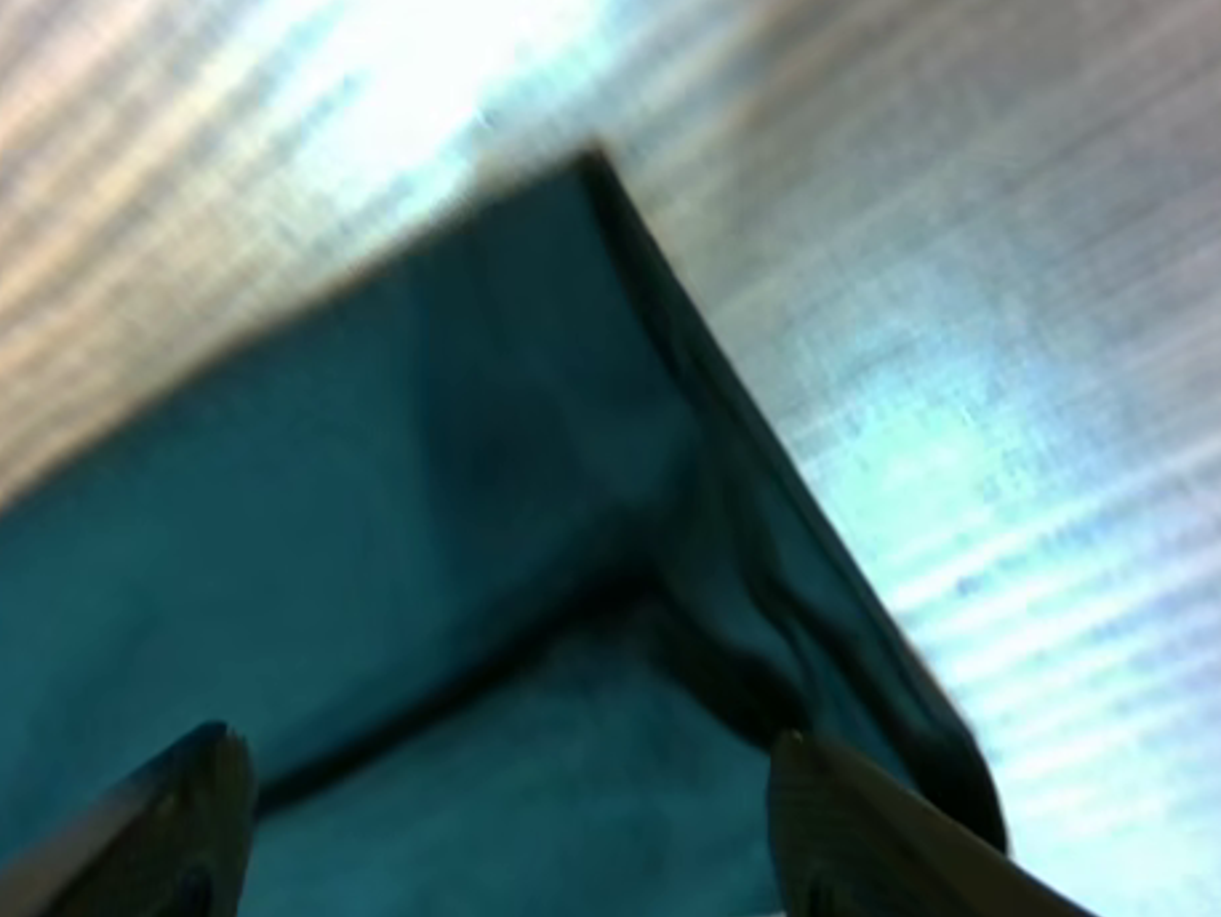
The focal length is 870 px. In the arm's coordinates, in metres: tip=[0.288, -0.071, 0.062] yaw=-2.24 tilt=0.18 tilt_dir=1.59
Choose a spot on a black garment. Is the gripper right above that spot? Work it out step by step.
Black garment: pixel (446, 550)
Where the gripper would land: (563, 453)
Gap right in the image ≈ -0.022 m
Gap up in the image ≈ -0.024 m
Image right, in the arm's axes = (cos(yaw), sin(yaw)) = (cos(-2.24), sin(-2.24)) = (-0.620, -0.784)
Image up, in the arm's axes = (-sin(yaw), cos(yaw)) = (0.784, -0.620)
Move = gap right × image right + gap up × image up = -0.022 × (-0.620, -0.784) + (-0.024) × (0.784, -0.620) = (-0.005, 0.032) m
New position = tip + move = (0.288, -0.071) + (-0.005, 0.032) = (0.283, -0.039) m
Length of the move = √((-0.005)² + 0.032²) = 0.032 m
Lined up (within 0.02 m)? 0.032 ≥ 0.02, so no
